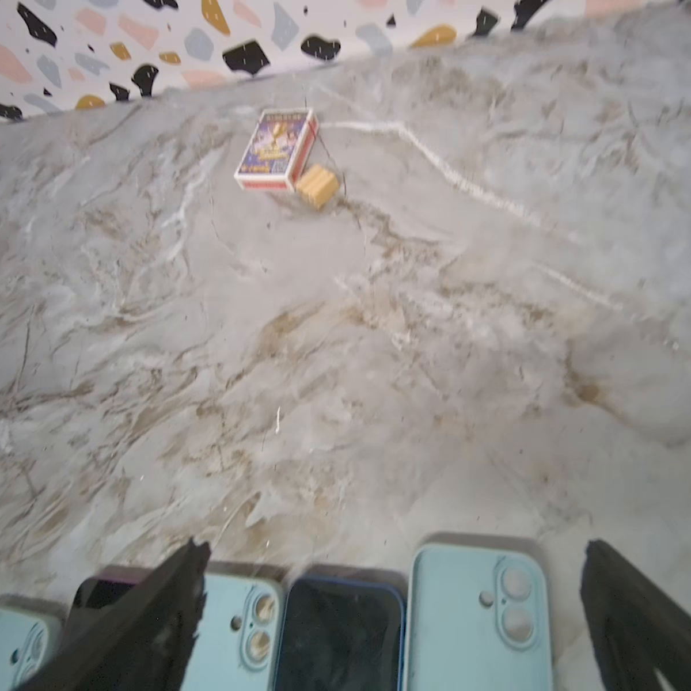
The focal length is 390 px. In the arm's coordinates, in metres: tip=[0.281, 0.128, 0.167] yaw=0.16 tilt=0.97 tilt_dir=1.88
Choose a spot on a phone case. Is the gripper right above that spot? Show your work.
Phone case: pixel (477, 620)
Going straight down, the gripper lands at: (447, 559)
Gap right in the picture ≈ 0.015 m
Gap up in the picture ≈ -0.029 m
Picture right, in the arm's axes = (cos(yaw), sin(yaw)) = (cos(0.16), sin(0.16)) = (0.987, 0.159)
Picture up, in the arm's axes = (-sin(yaw), cos(yaw)) = (-0.159, 0.987)
Move = gap right * picture right + gap up * picture up = 0.015 * (0.987, 0.159) + (-0.029) * (-0.159, 0.987) = (0.019, -0.026) m
Goal = tip + move = (0.281, 0.128) + (0.019, -0.026) = (0.300, 0.102) m
Length of the move = sqrt(0.019^2 + (-0.026)^2) = 0.032 m
Lined up (within 0.02 m)? 0.032 >= 0.02, so no
